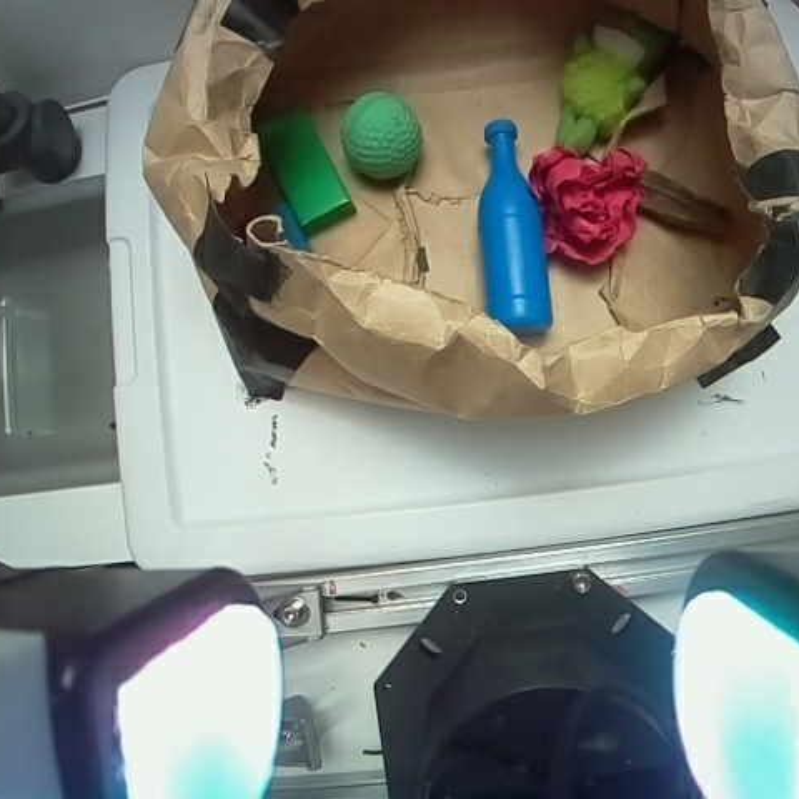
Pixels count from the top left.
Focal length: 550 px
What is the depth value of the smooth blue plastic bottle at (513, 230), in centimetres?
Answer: ~26.7 centimetres
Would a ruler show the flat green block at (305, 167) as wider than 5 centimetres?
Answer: no
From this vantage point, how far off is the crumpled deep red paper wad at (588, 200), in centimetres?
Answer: ~25.7 centimetres
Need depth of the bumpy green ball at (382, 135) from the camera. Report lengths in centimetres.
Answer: ~26.8 centimetres
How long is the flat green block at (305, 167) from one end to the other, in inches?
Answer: ~2.6 inches
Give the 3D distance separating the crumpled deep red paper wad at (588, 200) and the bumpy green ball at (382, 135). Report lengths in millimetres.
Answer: ~107 millimetres
